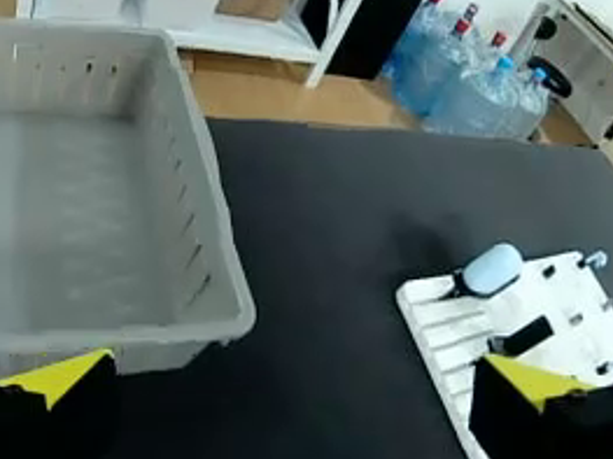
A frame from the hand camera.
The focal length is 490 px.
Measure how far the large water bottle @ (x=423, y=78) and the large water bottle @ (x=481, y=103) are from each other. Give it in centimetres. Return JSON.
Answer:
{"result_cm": 32}
